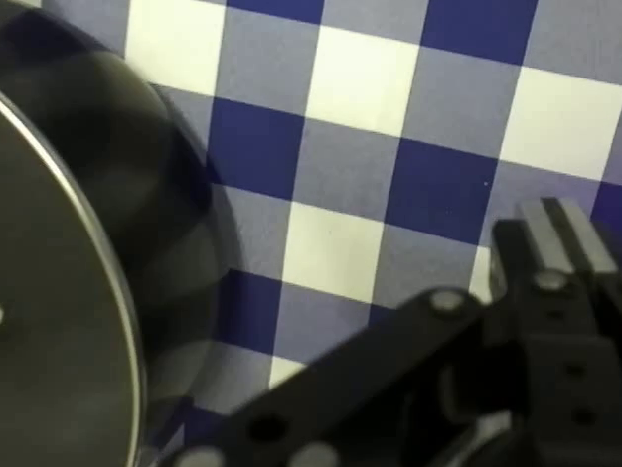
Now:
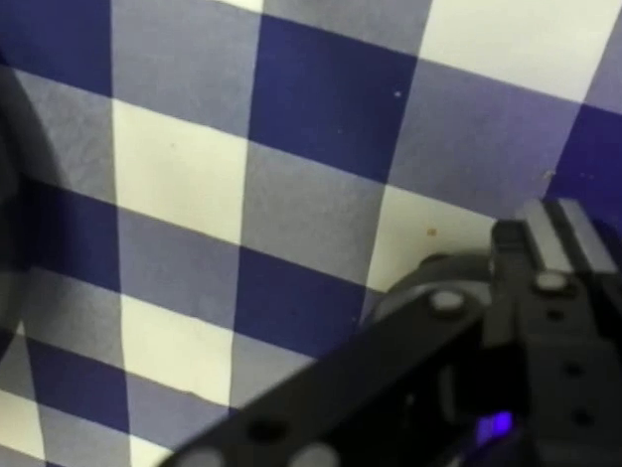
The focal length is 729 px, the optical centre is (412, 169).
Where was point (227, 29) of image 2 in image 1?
[376, 149]
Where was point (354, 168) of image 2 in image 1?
[456, 237]
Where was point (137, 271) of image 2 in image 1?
[289, 336]
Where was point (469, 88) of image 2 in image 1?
[530, 176]
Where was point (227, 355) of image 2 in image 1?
hidden
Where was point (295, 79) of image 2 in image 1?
[419, 179]
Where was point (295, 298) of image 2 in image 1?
hidden
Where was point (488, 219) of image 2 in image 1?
hidden
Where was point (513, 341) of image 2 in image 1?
on the gripper
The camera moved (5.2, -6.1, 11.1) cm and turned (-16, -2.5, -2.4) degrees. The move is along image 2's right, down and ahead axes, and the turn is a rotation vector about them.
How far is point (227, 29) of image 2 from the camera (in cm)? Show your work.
In image 1: (376, 149)
Lens distortion: small
Without the rotation = (376, 149) rotated by (16, 2.5, 2.4) degrees = (412, -63)
Disparity in x = 412 - 227 = 185 px
Pixels from centre = 412 - 412 = 0 px
Depth = (focal length * move right - pixels from centre * move ahead) / disparity = (729 * 5.2 - 0 * 11.1) / 185 = (3790.8 - 0) / 185 = 3790.8 / 185 = 20.5 cm
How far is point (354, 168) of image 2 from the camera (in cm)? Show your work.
In image 1: (456, 237)
Lens distortion: small
Without the rotation = (456, 237) rotated by (16, 2.5, 2.4) degrees = (490, 34)
Disparity in x = 490 - 354 = 136 px
Pixels from centre = 490 - 412 = 78 px
Depth = (focal length * move right - pixels from centre * move ahead) / disparity = (729 * 5.2 - 78 * 11.1) / 136 = (3790.8 - 865.8) / 136 = 2925 / 136 = 21.5 cm
